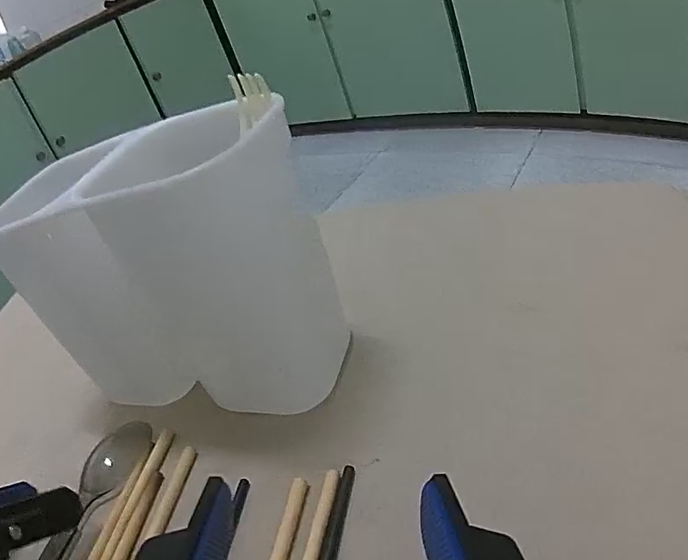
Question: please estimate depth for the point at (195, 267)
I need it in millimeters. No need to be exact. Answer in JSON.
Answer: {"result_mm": 170}

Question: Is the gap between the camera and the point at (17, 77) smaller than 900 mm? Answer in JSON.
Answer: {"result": false}

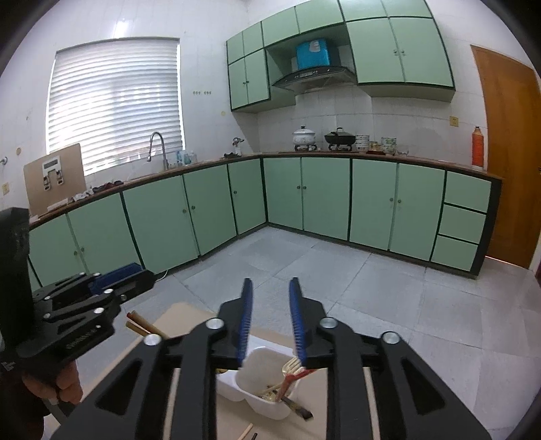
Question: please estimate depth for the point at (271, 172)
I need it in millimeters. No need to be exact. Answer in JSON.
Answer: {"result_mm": 1961}

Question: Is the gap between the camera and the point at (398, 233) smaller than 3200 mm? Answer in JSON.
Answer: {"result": true}

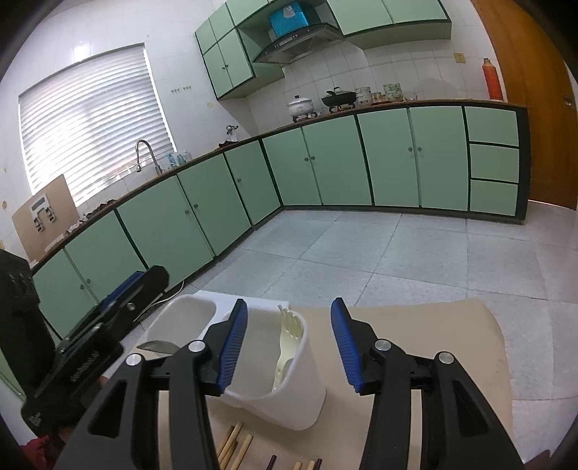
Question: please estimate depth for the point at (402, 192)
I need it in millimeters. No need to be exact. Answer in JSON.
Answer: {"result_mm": 1340}

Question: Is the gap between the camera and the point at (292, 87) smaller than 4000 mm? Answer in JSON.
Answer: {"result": true}

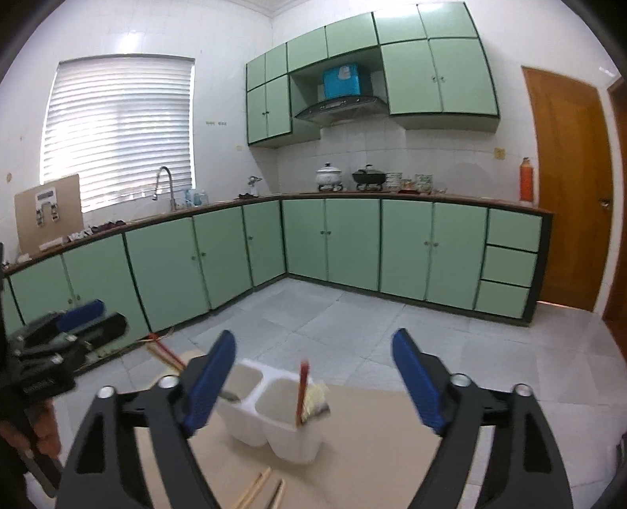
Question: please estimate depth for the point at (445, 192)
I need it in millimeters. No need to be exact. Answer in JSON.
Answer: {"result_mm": 1571}

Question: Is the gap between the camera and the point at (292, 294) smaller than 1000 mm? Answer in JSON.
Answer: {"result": false}

